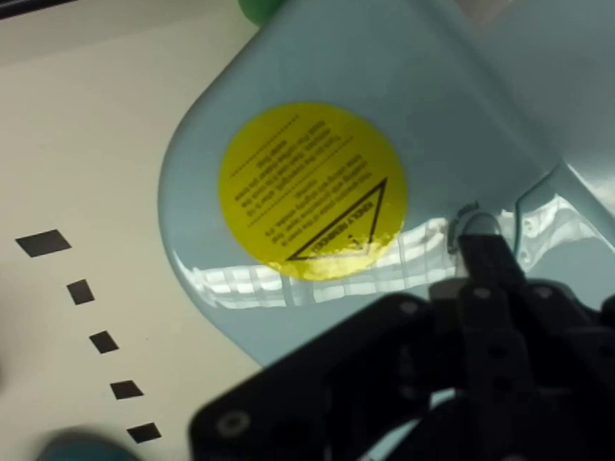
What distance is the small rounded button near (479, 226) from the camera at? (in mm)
About 179 mm from the camera.
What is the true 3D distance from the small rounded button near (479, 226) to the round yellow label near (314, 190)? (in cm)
The distance is about 5.7 cm.
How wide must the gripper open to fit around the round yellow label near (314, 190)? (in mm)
Probably around 64 mm.
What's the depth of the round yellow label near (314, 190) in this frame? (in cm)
Looks like 18.0 cm.
